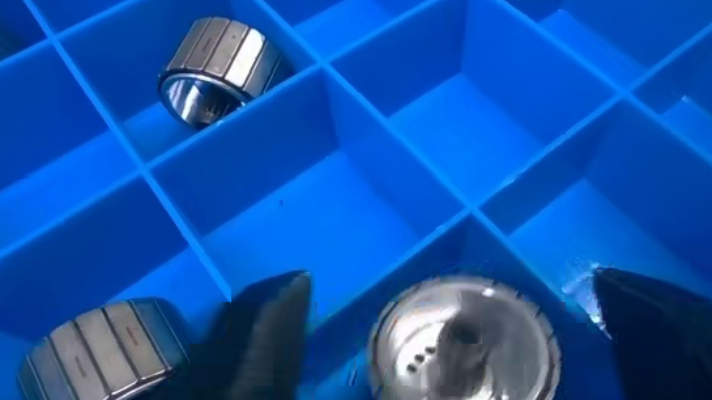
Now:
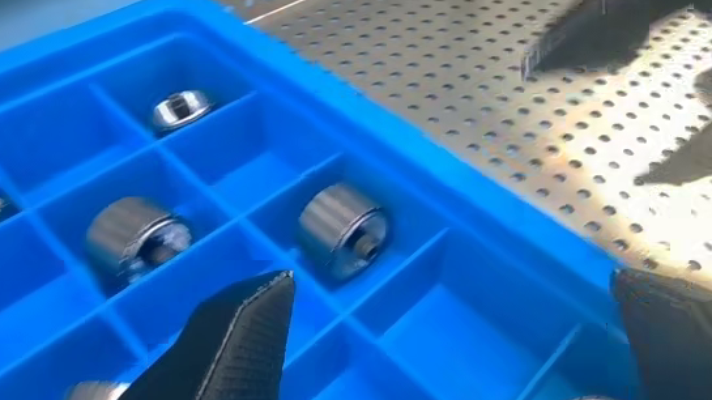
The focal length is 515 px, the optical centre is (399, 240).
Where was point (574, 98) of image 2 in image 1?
out of view
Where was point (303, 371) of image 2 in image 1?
[419, 47]
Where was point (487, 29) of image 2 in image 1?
out of view
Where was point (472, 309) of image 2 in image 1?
[600, 29]
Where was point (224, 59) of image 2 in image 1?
out of view
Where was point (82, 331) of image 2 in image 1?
out of view
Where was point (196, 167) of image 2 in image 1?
out of view
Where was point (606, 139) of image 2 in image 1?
out of view
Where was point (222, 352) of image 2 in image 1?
on the gripper
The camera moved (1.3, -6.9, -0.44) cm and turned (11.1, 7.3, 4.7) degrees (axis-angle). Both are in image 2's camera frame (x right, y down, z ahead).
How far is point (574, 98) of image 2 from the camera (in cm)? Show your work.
In image 1: out of view, so can't triangulate
Depth ≈ 31.1 cm
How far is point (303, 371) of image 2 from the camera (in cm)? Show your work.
In image 1: (419, 47)
Lens distortion: small
Without the rotation = (419, 47) rotated by (-11.1, -7.3, -4.7) degrees = (343, 155)
Parallax in y = 155 − 371 = -216 px
Pixels from centre = 155 − 240 = -85 px
Depth = (focal length × move down − pixels from centre × move ahead) / parallax = (515 × (-6.9) − (-85) × (-0.44)) / (-216) = (-3553.5 − 37.4) / (-216) = -3590.9 / (-216) = 16.6 cm
